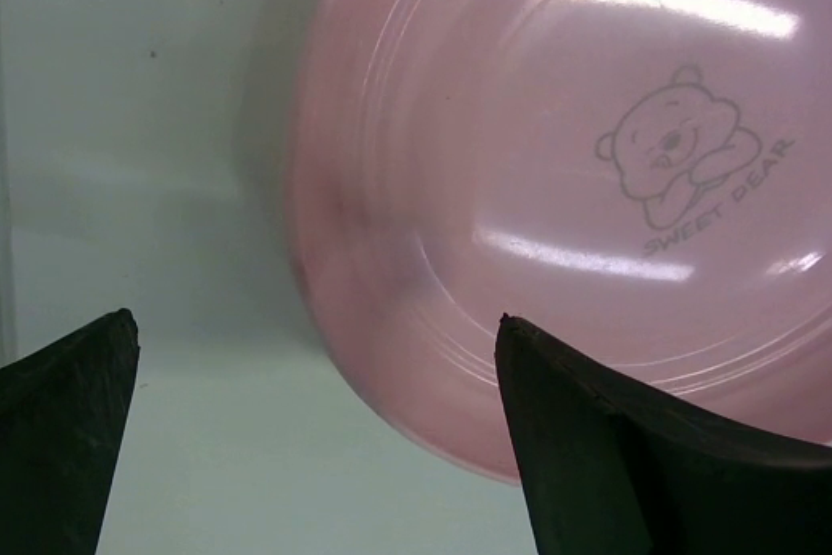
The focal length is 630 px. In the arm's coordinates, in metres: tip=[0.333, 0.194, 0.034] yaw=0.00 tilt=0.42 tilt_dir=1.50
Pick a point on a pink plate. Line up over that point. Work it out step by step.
Pink plate: at (576, 122)
Where the gripper would land: (320, 322)
Error right in the picture ≈ 0.064 m
Error up in the picture ≈ 0.044 m
Picture right, in the arm's axes = (cos(yaw), sin(yaw)) = (cos(0.00), sin(0.00)) = (1.000, 0.000)
Picture up, in the arm's axes = (-sin(yaw), cos(yaw)) = (0.000, 1.000)
Move = error right × picture right + error up × picture up = 0.064 × (1.000, 0.000) + 0.044 × (0.000, 1.000) = (0.064, 0.044) m
Goal = tip + move = (0.333, 0.194) + (0.064, 0.044) = (0.397, 0.238) m
Distance to move = √(0.064² + 0.044²) = 0.078 m
Lined up before moving (within 0.02 m)? 0.078 ≥ 0.02, so no
